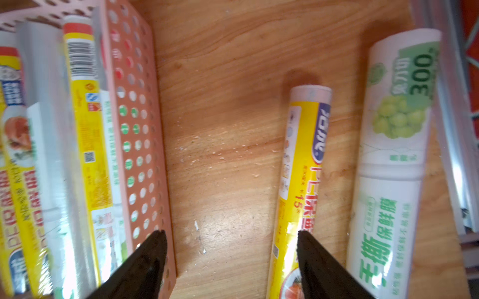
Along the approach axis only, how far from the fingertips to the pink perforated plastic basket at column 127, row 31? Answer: Estimated 12.7 cm.
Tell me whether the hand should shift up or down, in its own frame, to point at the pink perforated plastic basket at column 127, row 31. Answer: You'd move up.
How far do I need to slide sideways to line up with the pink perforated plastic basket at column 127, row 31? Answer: Just about 10.5 cm to the left.
